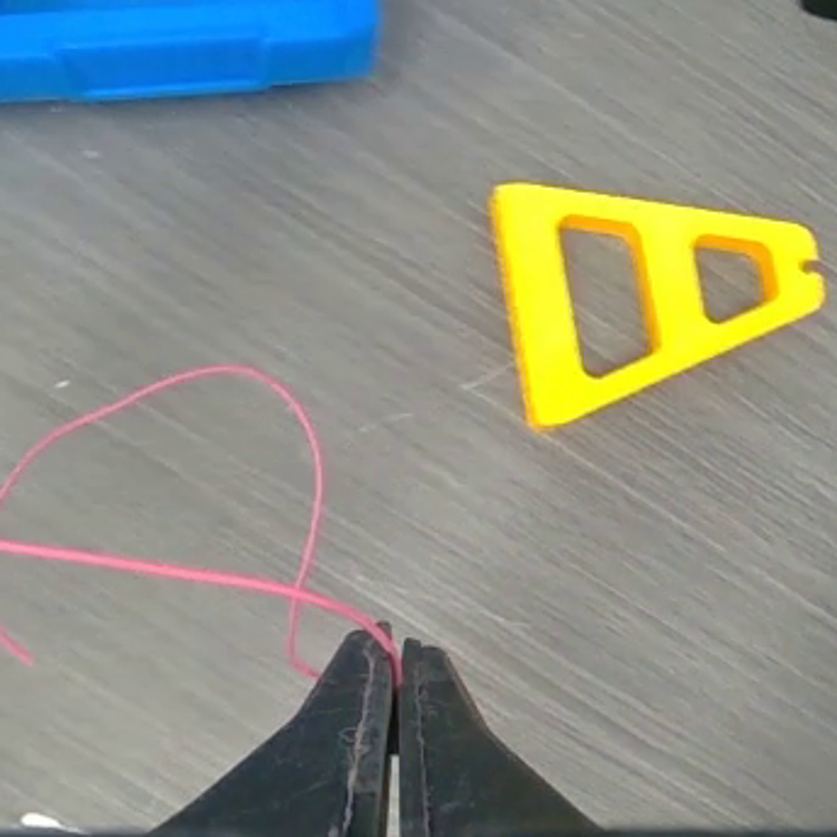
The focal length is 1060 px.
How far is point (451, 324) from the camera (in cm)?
41.9
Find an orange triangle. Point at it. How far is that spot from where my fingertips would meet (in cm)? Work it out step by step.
Where the fingertips would meet: pixel (392, 663), depth ≈ 14.9 cm
Orange triangle: pixel (645, 298), depth ≈ 42.2 cm
Forward = object depth - fingertip depth = 42.2 - 14.9 = 27.3 cm
Right of the fingertips ≈ 9.6 cm
Down from the fingertips ≈ -11.5 cm
Straight-line distance = √(forward² + right² + down²) = √(27.3² + 9.6² + (-11.5)²) = 31.1 cm
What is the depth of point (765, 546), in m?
0.427
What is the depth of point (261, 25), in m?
0.362
